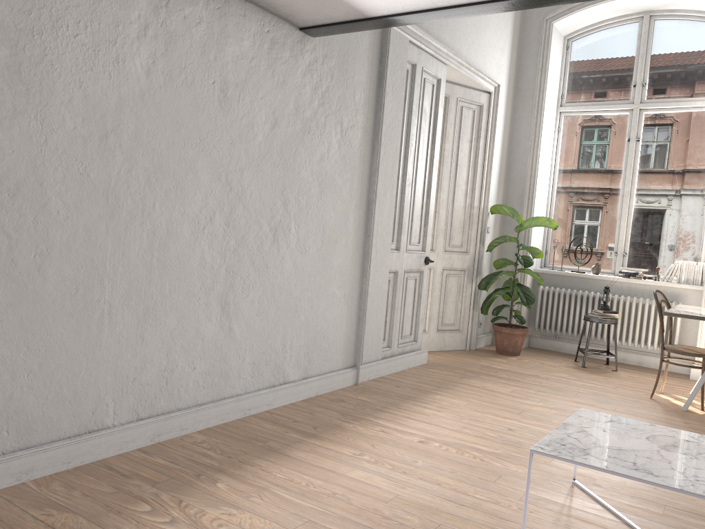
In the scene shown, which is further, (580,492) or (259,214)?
(259,214)

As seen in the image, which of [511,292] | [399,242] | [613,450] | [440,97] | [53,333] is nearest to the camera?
[613,450]

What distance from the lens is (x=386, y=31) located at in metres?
4.68

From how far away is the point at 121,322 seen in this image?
9.90ft

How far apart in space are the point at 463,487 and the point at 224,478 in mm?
1162

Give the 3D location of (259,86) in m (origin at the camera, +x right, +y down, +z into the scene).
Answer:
(-0.56, -1.09, 3.64)

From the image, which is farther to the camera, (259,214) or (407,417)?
(407,417)

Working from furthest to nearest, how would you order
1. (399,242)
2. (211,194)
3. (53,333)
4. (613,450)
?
(399,242), (211,194), (53,333), (613,450)

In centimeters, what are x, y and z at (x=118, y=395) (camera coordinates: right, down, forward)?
(-117, 63, 305)

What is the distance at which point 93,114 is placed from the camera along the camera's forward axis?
9.12ft

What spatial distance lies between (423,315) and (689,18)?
4.39 m

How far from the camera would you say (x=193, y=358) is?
11.3ft

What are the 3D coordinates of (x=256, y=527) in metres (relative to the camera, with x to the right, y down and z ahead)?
(-0.38, 1.03, 2.44)

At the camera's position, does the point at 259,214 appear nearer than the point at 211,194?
No

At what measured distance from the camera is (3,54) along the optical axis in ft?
7.98

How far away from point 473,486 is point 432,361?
2.99 metres

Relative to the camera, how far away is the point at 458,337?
6.68m

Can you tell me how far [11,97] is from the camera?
248cm

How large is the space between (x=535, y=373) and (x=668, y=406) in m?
1.19

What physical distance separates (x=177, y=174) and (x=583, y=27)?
5868 millimetres

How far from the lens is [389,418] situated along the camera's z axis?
402cm

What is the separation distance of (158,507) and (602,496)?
6.94 ft

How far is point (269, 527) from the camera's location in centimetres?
244
